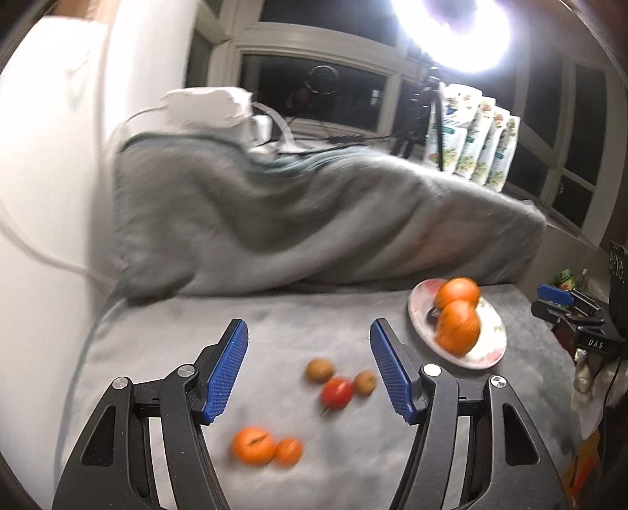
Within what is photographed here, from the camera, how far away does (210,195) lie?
0.868ft

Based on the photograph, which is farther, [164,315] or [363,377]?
[164,315]

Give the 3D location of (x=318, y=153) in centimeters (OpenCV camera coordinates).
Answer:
(1.0, -12.2, 25.6)

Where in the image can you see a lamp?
[451,35]

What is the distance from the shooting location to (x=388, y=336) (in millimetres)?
96

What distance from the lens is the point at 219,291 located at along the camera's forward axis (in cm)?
30.2

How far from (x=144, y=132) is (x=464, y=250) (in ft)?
1.713

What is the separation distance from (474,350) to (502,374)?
0.223 feet

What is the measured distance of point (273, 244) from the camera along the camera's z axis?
302mm

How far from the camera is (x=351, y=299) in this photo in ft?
1.144

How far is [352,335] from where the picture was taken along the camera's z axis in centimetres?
29.3

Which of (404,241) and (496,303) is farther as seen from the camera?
(496,303)

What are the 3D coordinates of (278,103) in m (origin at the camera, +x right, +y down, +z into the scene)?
(-0.134, -0.680, 0.880)

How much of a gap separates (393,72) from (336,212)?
3.085ft

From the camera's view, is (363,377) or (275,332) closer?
(363,377)

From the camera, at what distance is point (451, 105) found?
0.400 metres

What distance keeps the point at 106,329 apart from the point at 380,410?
340mm

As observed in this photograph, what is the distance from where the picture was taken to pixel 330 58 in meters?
0.723
